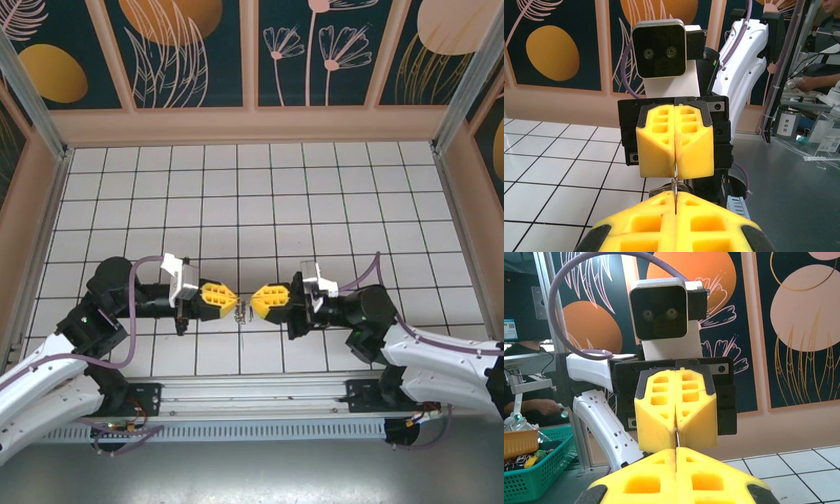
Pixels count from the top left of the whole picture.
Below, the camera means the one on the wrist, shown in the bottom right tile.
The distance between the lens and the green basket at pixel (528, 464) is 58.9cm.
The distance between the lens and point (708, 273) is 66.4cm.
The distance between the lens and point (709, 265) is 66.1cm.
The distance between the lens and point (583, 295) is 68.8cm.
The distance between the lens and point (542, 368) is 81.3cm.
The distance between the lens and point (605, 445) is 42.6cm.
